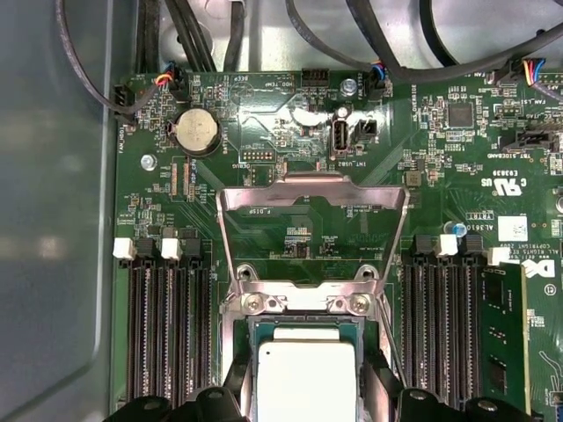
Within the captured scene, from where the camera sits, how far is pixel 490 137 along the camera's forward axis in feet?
0.525

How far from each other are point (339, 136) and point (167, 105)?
8.3cm

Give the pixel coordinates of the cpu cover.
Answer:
(313,180)

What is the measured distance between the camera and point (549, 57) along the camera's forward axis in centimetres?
17.3

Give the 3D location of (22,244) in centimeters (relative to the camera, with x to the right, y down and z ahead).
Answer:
(-8.4, 0.9, 11.2)

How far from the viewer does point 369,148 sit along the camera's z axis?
16.2 centimetres

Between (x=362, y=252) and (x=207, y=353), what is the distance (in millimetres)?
84

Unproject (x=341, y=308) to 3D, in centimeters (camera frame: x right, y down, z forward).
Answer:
(2.7, 4.0, 15.2)

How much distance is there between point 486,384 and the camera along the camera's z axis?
14.6cm

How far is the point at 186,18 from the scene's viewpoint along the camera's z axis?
0.176 meters

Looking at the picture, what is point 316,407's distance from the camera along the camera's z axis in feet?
0.482

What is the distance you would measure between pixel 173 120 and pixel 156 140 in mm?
14

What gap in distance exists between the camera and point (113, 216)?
16.4 cm

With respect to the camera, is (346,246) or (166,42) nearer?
(346,246)

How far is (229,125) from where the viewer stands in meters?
0.165

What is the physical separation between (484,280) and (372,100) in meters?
0.094

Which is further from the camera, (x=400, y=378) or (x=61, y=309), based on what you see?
(x=400, y=378)
